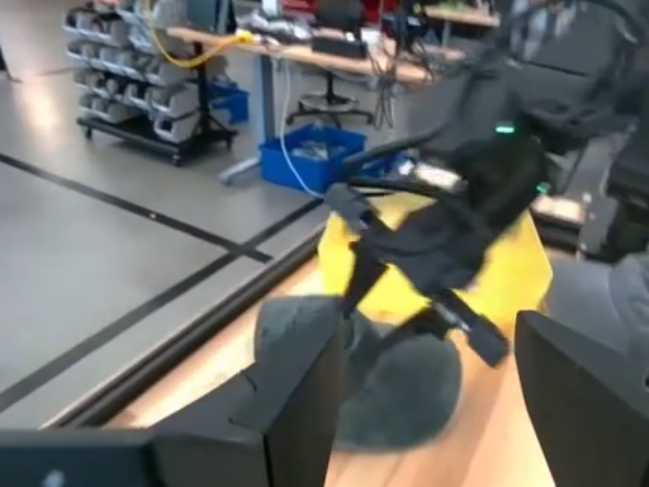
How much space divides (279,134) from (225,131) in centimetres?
44.3

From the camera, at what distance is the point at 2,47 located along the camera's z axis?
4801mm

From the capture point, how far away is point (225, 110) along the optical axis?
3.609 meters

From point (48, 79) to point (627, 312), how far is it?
550.3 cm

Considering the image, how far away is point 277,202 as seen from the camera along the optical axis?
2.887 metres

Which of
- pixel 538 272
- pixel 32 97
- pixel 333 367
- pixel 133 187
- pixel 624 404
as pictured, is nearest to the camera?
pixel 624 404

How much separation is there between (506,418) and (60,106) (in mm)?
4666

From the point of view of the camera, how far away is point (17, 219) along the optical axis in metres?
2.681

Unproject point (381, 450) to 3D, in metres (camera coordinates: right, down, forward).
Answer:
(0.048, 0.169, 0.393)

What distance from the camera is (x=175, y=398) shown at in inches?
17.54

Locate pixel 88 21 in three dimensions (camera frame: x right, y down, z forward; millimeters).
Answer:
(-1443, -1367, 3233)

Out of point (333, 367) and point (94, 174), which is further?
point (94, 174)

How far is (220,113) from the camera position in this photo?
3579 millimetres

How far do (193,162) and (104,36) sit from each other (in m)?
0.886

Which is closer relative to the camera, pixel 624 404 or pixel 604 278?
pixel 624 404

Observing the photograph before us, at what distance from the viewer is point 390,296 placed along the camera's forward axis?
52.3cm

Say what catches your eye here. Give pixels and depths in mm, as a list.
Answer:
- cap [392, 391]: 406 mm

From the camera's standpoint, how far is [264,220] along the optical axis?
106.54 inches
